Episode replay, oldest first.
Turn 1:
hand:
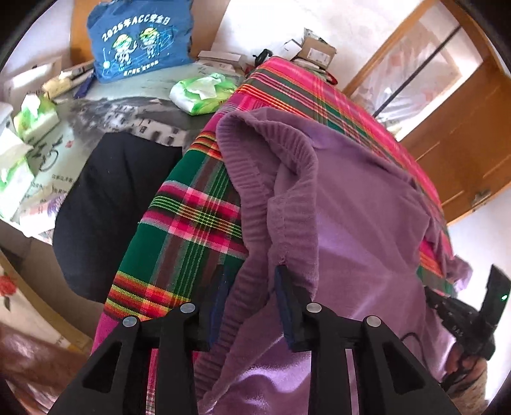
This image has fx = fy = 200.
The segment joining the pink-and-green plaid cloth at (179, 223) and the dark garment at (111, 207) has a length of 139 mm.
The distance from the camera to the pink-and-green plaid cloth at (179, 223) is 130 mm.
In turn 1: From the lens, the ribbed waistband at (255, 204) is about 150 mm away.
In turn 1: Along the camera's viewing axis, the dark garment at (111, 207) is 194 mm out.
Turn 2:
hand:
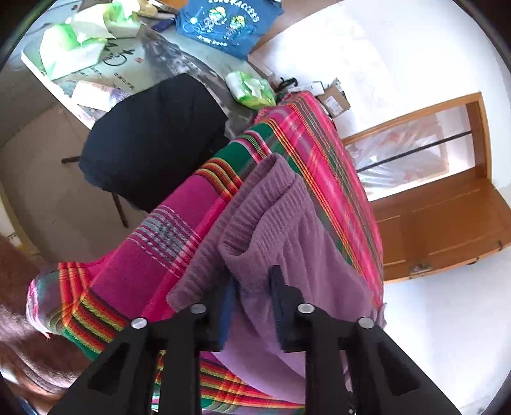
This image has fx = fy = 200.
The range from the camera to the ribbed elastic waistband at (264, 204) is 146 mm.
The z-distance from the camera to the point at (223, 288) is 93 mm.
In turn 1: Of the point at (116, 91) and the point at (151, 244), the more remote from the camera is the point at (116, 91).
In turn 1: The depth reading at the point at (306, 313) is 73 mm.
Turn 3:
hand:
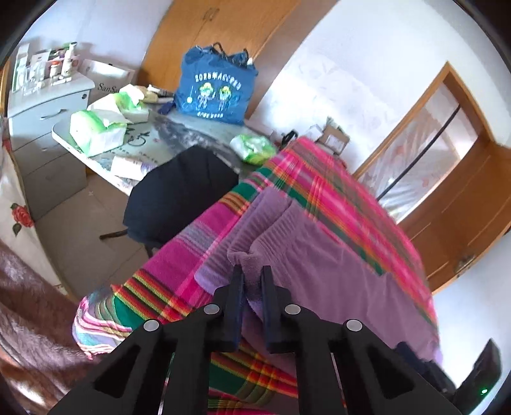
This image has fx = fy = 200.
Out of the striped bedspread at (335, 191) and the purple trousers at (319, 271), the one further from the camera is the striped bedspread.
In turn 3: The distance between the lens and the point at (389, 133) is 1143 mm.
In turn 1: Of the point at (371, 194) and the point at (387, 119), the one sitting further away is the point at (387, 119).
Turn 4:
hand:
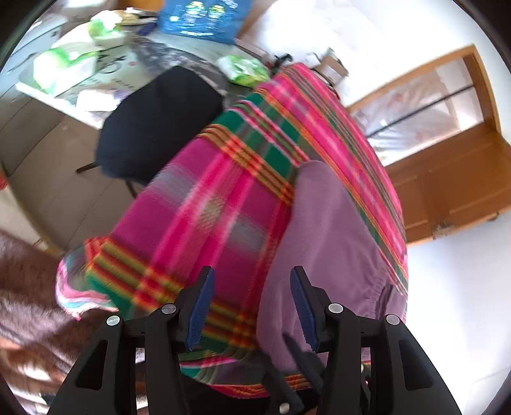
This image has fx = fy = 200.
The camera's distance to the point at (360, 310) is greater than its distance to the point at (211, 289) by 89 mm.
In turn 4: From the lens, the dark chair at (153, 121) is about 238 mm away.
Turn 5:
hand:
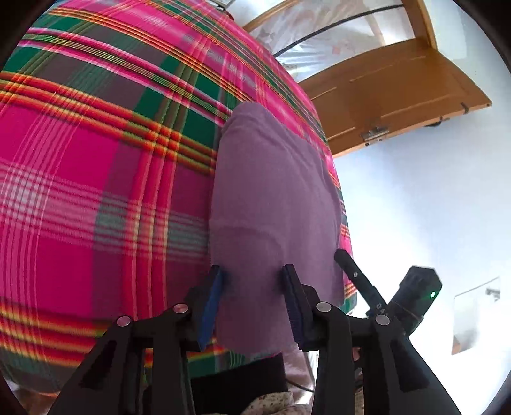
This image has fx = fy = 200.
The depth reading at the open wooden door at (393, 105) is 855 mm.
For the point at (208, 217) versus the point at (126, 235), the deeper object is the point at (208, 217).
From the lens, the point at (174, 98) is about 129 mm away.
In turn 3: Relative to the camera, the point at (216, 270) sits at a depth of 143 mm.
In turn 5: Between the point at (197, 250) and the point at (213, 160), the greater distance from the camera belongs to the point at (213, 160).
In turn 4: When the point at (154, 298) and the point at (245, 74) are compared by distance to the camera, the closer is the point at (154, 298).
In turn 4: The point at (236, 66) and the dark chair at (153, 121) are 302 mm apart.
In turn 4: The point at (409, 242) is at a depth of 1023 mm.
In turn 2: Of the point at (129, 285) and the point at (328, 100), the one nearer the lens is the point at (129, 285).
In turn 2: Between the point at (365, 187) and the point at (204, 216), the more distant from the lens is the point at (365, 187).
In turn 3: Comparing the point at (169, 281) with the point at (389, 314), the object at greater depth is the point at (389, 314).
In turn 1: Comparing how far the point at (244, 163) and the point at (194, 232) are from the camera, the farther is the point at (244, 163).
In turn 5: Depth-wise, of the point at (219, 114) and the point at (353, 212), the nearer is the point at (219, 114).
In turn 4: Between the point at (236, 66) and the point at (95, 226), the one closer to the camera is the point at (236, 66).
